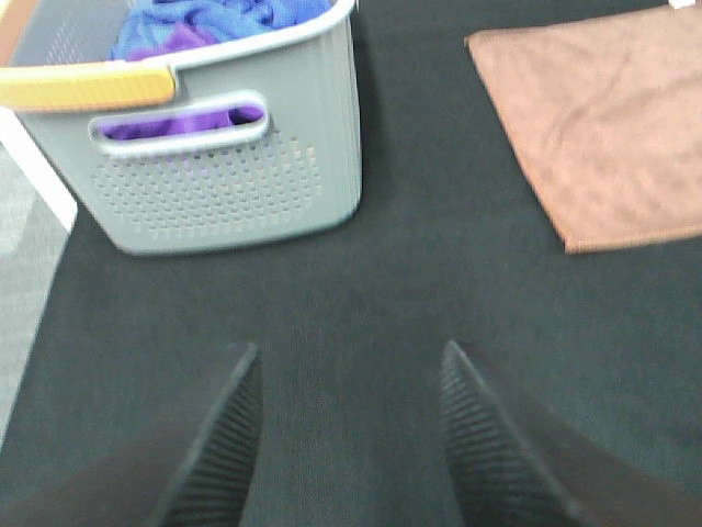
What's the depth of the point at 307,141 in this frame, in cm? 39.5 centimeters
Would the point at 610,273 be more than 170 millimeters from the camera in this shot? yes
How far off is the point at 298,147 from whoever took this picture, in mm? 397 millimeters
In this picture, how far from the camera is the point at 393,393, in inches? 14.9 inches
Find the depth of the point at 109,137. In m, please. 0.397 meters
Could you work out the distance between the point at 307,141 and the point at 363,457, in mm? 221 millimeters
